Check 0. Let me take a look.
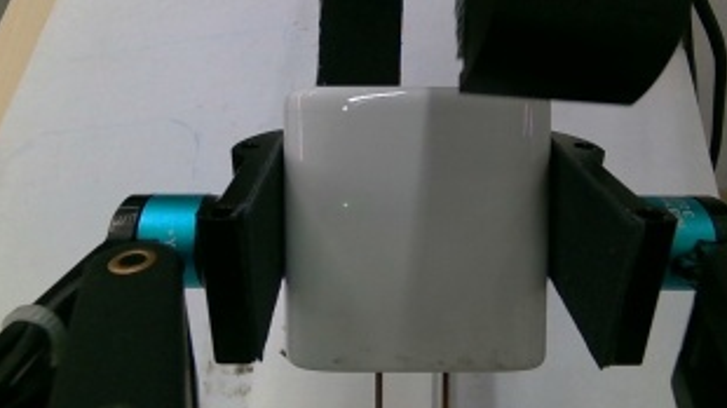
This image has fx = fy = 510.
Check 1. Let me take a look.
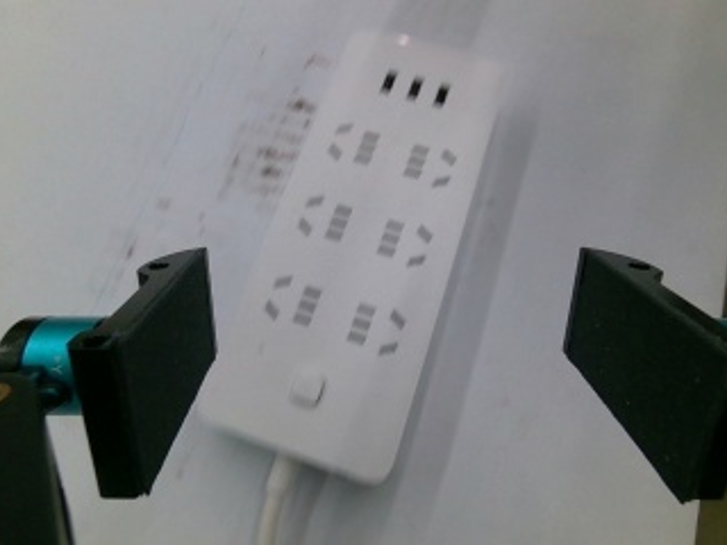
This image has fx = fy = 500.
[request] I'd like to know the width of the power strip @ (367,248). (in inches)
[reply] About 3.3 inches
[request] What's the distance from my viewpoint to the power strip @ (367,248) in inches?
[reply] About 8.9 inches
